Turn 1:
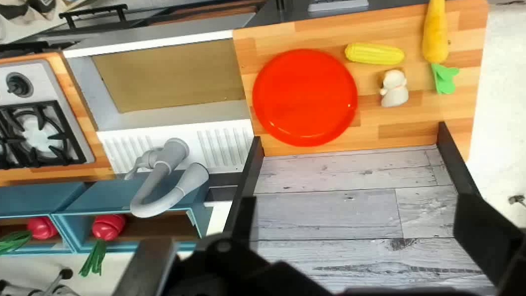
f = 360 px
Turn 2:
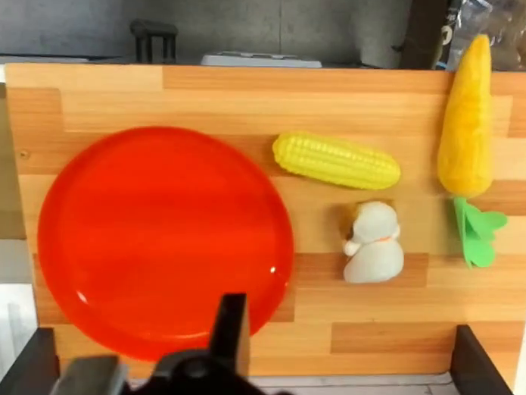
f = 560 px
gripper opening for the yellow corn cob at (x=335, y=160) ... 1.2 inches.
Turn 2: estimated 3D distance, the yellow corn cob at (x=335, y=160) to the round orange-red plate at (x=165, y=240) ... 5.7 inches.
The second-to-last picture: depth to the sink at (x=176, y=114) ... 29.4 inches.
